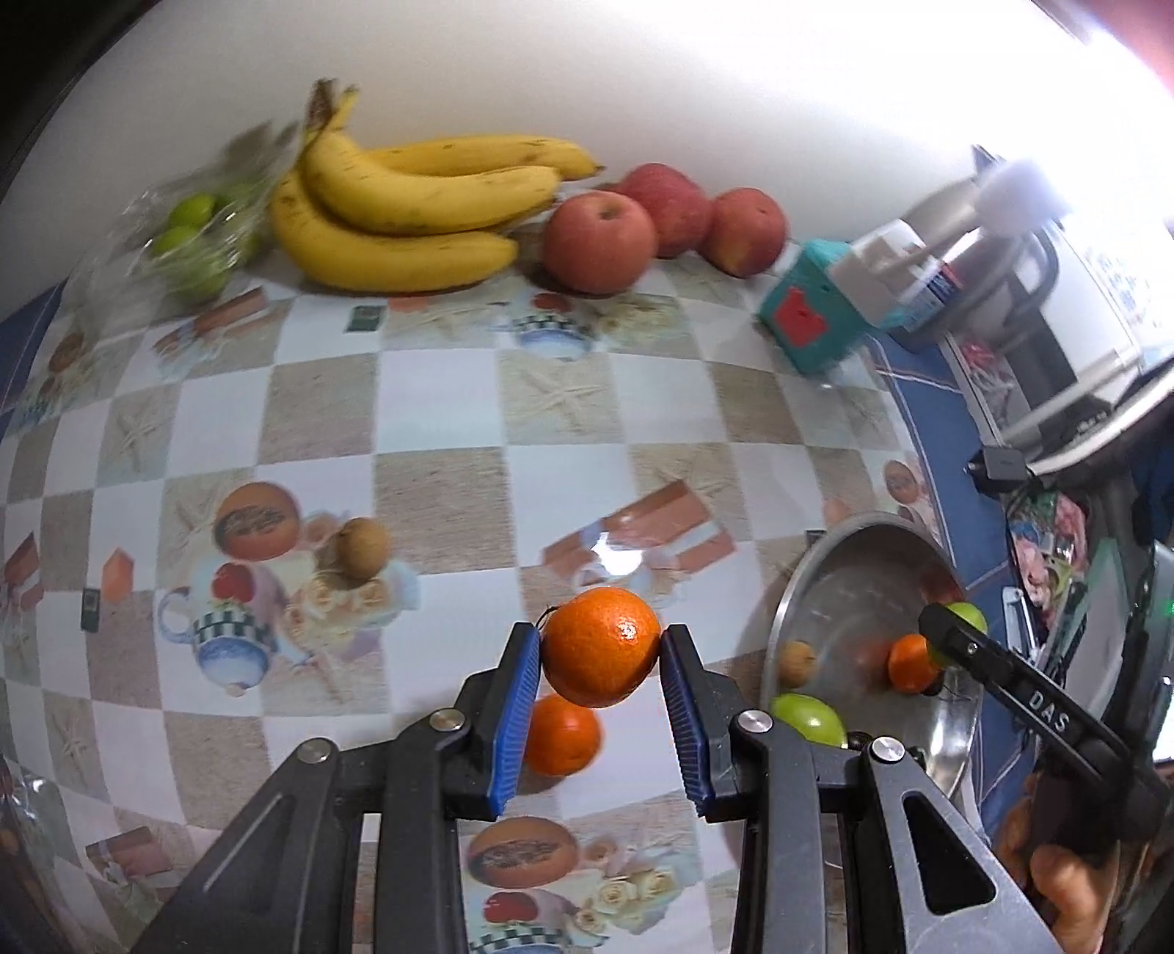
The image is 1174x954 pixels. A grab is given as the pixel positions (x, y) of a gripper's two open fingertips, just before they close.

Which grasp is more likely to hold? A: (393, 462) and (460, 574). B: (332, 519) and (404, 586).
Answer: B

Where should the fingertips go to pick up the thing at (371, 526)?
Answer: [[329, 587], [404, 517]]

